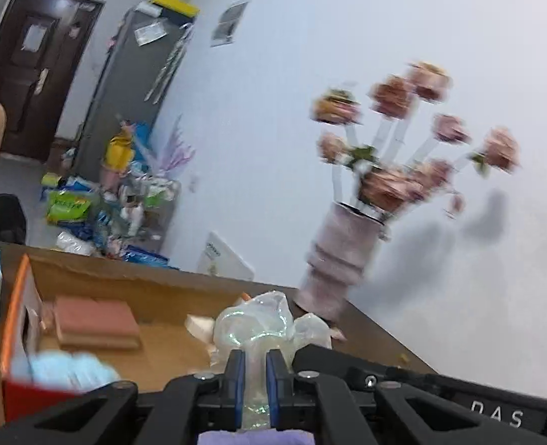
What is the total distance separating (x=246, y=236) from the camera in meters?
1.499

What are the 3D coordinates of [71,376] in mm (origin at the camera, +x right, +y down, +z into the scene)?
(-171, 127, 265)

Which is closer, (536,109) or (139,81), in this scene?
(536,109)

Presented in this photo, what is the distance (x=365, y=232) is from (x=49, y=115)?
438.4cm

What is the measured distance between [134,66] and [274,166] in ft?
6.382

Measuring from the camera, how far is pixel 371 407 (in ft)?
0.283

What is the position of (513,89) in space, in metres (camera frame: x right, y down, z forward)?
(0.570, -0.335, 0.724)

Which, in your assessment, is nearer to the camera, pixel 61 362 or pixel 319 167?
pixel 61 362

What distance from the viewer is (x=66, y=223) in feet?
8.121

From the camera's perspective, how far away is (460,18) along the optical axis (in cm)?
86.7

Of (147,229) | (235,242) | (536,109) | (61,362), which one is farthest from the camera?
(147,229)

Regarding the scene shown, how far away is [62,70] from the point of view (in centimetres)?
370.8

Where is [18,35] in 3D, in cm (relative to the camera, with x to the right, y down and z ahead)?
(-290.4, -231.0, 323.6)

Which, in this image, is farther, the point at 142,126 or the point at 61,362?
the point at 142,126

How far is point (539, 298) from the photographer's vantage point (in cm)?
60.6

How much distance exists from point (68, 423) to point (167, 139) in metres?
2.647

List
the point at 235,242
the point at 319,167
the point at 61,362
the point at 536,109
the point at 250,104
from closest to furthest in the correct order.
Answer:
the point at 61,362 < the point at 536,109 < the point at 319,167 < the point at 235,242 < the point at 250,104

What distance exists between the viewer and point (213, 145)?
6.338 ft

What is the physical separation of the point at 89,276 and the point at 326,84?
1114 mm

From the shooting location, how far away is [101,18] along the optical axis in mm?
3696

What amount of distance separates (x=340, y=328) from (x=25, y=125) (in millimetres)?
4468

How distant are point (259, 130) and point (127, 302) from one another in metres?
1.242

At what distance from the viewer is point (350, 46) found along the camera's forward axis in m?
1.228
